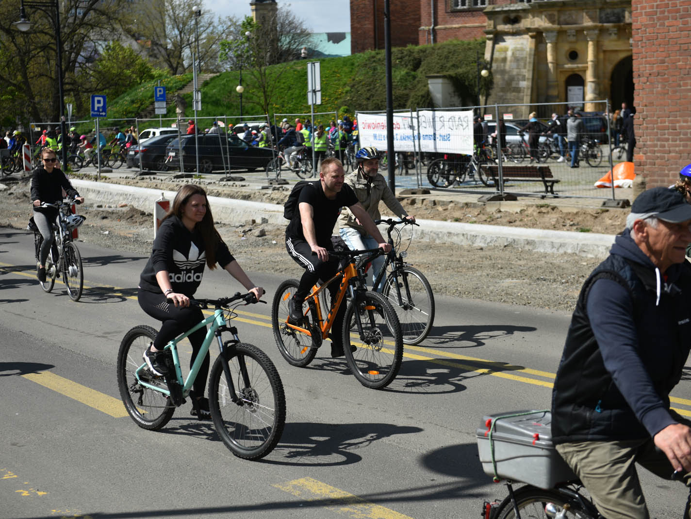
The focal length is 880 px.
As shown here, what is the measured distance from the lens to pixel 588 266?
43.1 ft

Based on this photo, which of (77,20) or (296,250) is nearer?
(296,250)

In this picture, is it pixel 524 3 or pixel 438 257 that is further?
pixel 524 3

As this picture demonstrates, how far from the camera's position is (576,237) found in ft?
46.5

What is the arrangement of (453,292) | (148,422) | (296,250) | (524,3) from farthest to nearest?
1. (524,3)
2. (453,292)
3. (296,250)
4. (148,422)

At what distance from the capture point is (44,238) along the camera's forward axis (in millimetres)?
11653

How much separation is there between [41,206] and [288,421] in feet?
21.4

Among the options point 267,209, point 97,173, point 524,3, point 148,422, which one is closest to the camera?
point 148,422

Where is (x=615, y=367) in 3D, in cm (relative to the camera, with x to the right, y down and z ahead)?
(85, 34, 279)

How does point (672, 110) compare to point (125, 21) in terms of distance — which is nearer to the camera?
point (672, 110)

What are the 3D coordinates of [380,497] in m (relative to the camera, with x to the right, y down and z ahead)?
(0.19, 1.30, 4.82)

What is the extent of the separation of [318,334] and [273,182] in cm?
1907

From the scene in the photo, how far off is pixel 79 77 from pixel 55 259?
5066cm

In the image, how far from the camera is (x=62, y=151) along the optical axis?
34.8 metres

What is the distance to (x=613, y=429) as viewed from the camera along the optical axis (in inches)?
116

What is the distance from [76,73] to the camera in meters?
68.3

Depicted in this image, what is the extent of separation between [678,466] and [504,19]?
5169 cm

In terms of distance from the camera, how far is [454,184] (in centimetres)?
2282

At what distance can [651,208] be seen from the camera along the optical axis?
9.47ft

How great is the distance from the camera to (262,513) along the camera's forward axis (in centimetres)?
463

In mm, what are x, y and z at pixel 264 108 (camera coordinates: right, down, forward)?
(-5632, -10438, 61078)

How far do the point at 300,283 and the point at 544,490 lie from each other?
15.1 feet

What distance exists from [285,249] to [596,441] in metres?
13.9
